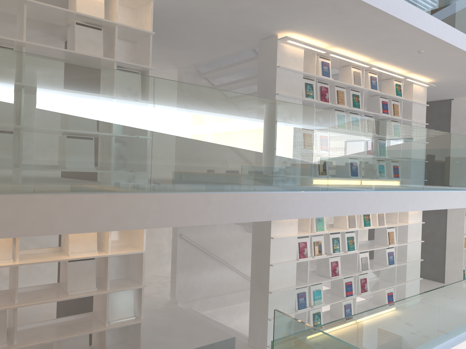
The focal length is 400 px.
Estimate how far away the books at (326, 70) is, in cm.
540.3
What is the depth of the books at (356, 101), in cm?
583.7
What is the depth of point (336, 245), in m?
5.626
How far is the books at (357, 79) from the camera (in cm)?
583.9
